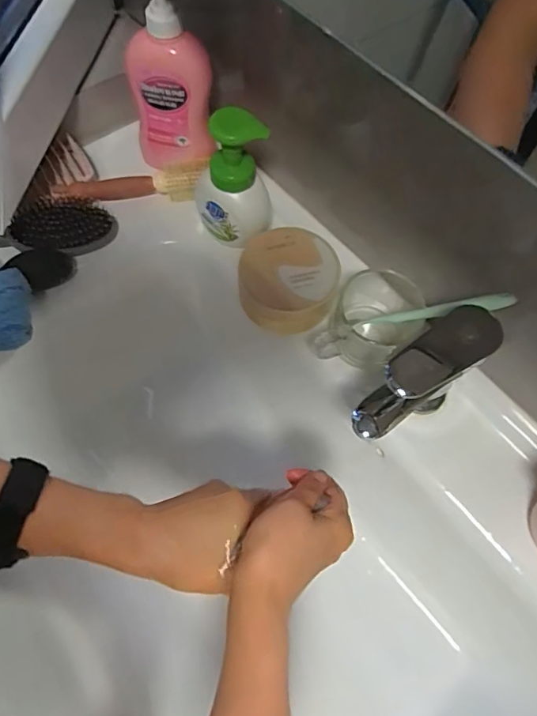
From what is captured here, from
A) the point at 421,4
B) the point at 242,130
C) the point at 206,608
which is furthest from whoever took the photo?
the point at 421,4

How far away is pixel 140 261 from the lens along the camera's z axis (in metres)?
0.582

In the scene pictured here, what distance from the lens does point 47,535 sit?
323 millimetres

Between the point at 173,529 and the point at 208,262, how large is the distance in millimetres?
329

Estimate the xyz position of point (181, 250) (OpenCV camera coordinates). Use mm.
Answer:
(-105, -131, 592)

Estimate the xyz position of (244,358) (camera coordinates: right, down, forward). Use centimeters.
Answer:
(-2.8, -0.1, 59.5)

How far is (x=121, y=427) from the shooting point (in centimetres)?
58.6

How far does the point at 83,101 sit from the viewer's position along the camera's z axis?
585 millimetres

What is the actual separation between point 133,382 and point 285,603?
0.331 meters

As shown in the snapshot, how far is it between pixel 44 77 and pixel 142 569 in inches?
26.31

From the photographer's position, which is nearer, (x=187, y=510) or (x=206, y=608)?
(x=187, y=510)

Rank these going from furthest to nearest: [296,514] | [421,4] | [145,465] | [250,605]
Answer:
[421,4]
[145,465]
[296,514]
[250,605]

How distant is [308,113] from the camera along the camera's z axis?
58.8 cm

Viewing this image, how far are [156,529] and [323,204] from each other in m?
0.409

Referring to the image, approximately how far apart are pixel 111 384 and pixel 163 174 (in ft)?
0.833

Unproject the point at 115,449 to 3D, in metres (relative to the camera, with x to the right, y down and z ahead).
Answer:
(-0.175, 0.103, 0.584)

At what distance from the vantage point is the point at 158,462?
595mm

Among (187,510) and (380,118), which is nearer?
(187,510)

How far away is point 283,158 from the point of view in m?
0.601

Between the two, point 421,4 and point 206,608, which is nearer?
point 206,608

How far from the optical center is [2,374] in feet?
1.737

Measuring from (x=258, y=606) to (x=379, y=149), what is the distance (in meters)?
0.467

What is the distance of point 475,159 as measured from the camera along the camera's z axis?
0.483m
